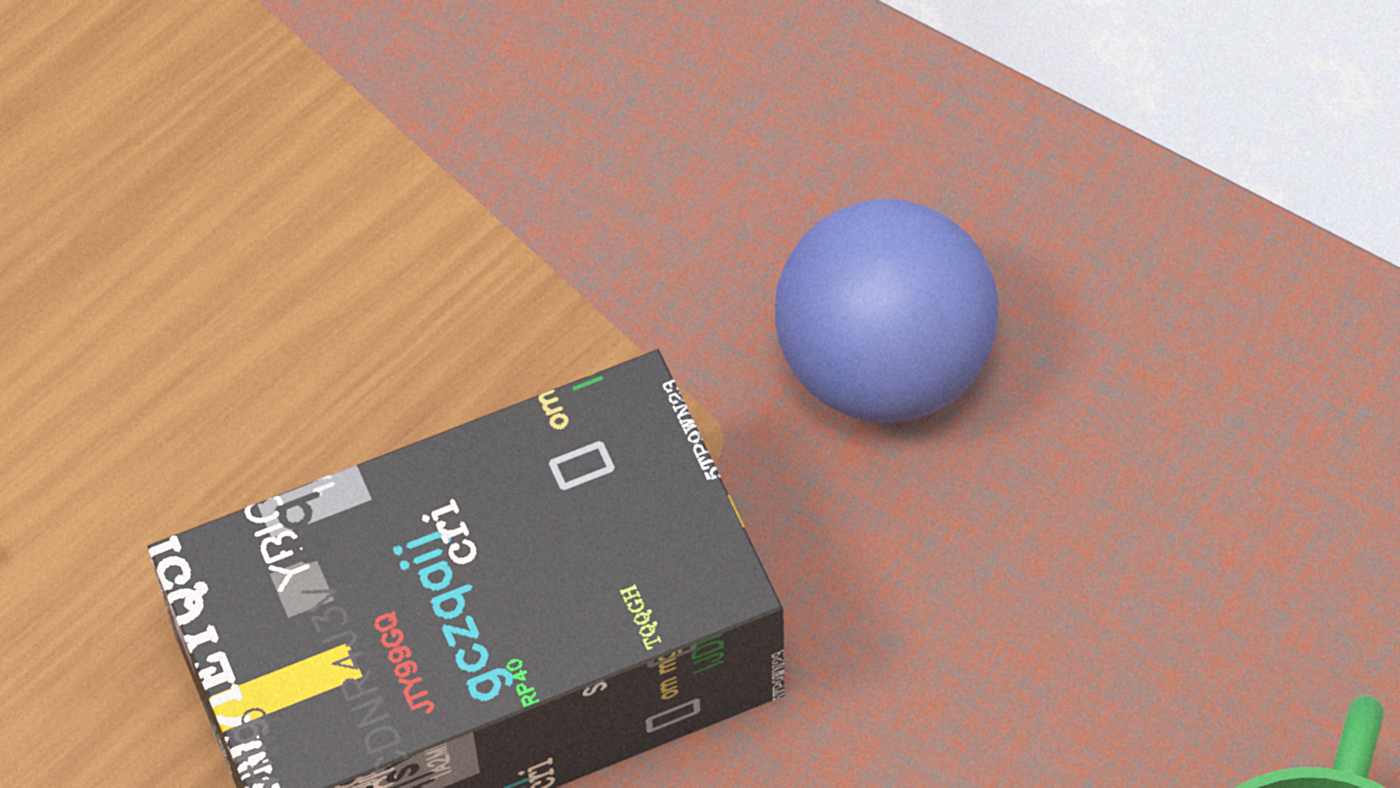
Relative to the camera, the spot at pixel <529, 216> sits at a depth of 1.4 m.
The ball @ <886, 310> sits 1.3 m from the camera.
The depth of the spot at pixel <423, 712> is 1.2 m.
